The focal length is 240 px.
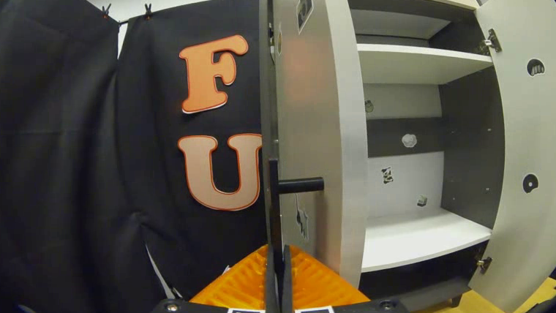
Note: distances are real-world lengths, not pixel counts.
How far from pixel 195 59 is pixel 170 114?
20.1 centimetres

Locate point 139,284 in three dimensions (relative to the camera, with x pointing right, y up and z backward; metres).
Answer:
(-0.528, -0.580, -0.660)

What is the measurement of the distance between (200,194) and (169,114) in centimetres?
28.2

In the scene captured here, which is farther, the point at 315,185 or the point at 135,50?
the point at 135,50

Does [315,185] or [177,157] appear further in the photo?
[177,157]

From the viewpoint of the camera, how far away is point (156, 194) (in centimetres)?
66.7

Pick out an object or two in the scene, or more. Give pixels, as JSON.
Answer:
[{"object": "shoe cabinet", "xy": [421, 63]}]

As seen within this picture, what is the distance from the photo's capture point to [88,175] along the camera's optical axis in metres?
0.58

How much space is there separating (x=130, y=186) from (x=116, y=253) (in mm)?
304

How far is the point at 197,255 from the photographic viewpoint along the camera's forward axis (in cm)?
68.1

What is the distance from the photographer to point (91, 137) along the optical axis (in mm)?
592

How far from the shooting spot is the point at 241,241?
0.66 m

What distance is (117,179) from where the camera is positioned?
65.7 cm

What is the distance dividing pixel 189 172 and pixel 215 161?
8.9 cm

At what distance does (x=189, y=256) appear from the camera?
684mm

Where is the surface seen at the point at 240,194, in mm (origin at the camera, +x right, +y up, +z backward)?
(-104, -123, -640)

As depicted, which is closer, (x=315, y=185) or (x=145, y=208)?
(x=315, y=185)

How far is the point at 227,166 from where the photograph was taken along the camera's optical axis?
0.64 metres
